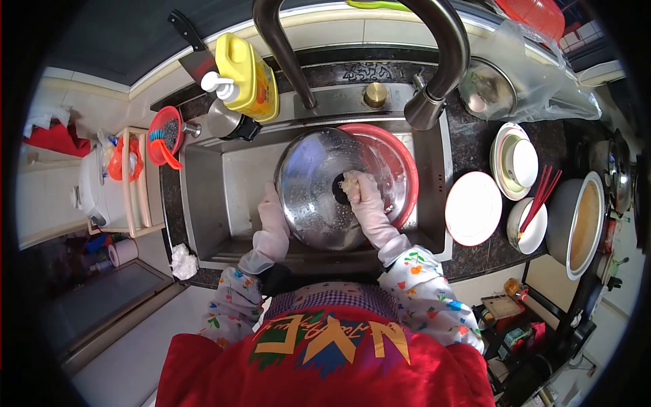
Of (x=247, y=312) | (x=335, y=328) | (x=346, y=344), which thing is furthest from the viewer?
(x=247, y=312)

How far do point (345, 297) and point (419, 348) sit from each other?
0.19 m

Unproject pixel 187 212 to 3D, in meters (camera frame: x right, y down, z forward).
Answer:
(-0.437, 0.030, 0.508)

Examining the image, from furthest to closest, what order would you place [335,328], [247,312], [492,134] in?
[492,134], [247,312], [335,328]

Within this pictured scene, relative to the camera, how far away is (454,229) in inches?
17.14

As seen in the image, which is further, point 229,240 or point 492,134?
point 229,240

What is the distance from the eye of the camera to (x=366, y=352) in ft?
0.59

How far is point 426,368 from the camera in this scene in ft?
0.52

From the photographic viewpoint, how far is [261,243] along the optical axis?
382mm

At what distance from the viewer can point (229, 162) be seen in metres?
0.68

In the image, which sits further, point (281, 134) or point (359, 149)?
point (281, 134)

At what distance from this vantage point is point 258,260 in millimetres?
364

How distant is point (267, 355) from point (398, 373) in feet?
0.45

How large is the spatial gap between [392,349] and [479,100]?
1.653 feet

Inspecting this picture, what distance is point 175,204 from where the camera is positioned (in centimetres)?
50.8

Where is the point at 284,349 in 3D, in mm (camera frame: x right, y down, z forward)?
(-52, 154, 173)

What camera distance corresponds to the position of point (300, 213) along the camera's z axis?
438 millimetres

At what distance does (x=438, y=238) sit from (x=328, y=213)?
300 mm

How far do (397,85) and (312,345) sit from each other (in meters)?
0.53

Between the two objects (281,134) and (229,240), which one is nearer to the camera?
(281,134)

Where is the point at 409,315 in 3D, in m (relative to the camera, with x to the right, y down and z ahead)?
(0.143, 0.213, 0.334)

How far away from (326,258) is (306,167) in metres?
0.23

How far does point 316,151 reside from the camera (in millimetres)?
454
